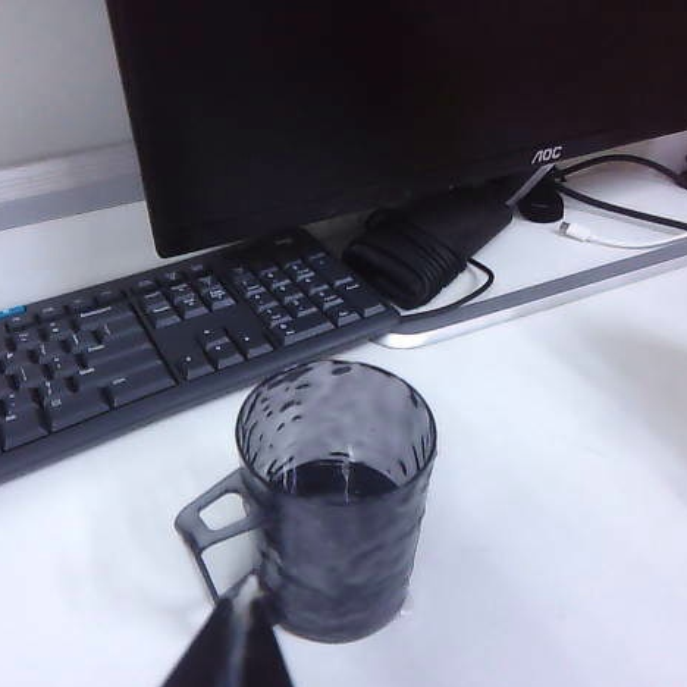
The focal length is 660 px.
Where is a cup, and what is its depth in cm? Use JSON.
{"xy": [336, 436], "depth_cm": 29.2}
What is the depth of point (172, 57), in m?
0.32
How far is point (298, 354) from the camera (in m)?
0.41
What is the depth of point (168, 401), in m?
0.37
